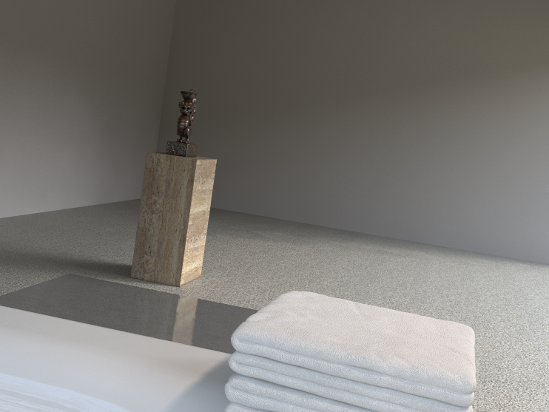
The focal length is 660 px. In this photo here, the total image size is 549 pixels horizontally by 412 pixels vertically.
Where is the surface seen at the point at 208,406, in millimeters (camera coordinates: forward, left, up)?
(961, 94, -286)

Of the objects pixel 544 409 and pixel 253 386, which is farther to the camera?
pixel 544 409

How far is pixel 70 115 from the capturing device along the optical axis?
555 centimetres

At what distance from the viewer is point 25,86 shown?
16.1ft

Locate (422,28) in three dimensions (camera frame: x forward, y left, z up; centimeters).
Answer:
(656, -152, 182)

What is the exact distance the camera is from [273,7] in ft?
22.7

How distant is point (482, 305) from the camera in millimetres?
4169

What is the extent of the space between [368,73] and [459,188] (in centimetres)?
151

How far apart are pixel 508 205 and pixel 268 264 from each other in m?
3.11

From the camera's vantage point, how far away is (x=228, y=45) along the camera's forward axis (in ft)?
23.2

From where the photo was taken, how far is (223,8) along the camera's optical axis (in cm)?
704

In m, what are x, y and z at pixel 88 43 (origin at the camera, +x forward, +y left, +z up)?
(5.62, 1.59, 1.39)

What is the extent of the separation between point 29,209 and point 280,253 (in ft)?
6.54

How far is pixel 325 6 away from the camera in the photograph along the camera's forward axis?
267 inches

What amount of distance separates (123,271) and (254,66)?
3.79 metres

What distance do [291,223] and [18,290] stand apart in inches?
157

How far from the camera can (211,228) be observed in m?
5.80

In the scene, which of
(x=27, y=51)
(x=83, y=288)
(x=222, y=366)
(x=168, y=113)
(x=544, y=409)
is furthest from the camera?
(x=168, y=113)

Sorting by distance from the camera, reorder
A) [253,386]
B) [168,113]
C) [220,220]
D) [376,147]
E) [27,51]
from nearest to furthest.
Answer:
[253,386] → [27,51] → [220,220] → [376,147] → [168,113]

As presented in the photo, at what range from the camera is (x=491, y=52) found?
6421 mm

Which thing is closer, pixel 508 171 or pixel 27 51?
pixel 27 51

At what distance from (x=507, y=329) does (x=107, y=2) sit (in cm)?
431

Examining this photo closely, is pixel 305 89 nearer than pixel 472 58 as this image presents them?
No
